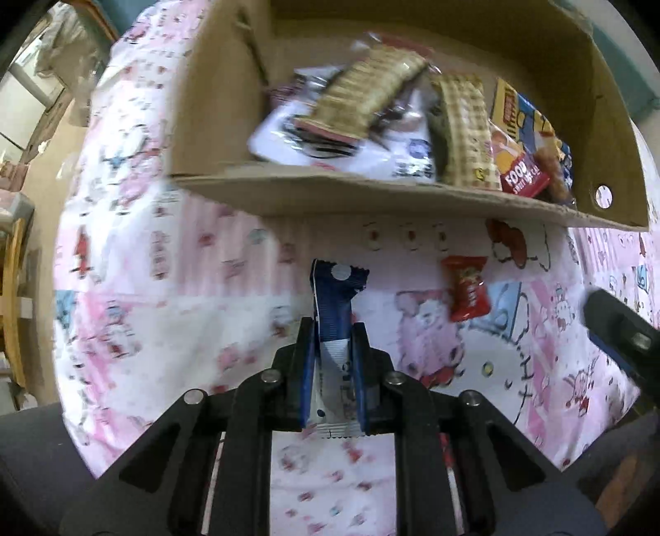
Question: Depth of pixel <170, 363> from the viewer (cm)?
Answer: 12.1 centimetres.

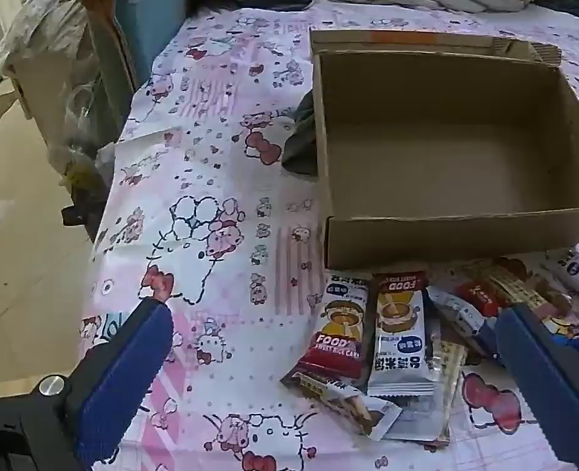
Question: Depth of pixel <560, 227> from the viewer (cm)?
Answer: 27.7 centimetres.

